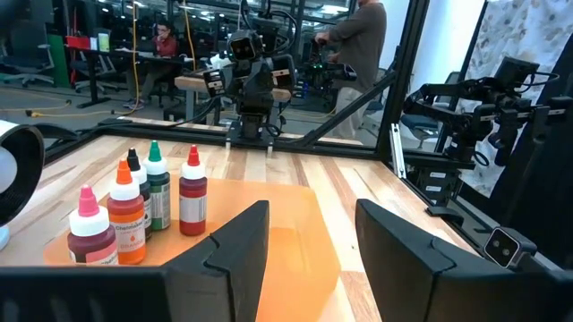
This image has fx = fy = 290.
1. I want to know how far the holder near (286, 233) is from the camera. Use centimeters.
The camera is 42.2cm from the holder near (286, 233).
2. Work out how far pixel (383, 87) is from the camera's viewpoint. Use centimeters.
Estimated at 73.1cm.
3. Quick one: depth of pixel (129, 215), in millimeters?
It's about 294mm away.
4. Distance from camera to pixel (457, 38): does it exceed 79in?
Yes.
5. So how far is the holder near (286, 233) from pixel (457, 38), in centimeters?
It's about 361.1cm.
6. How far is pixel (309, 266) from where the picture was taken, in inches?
Pixel (309, 266) sits about 14.3in away.
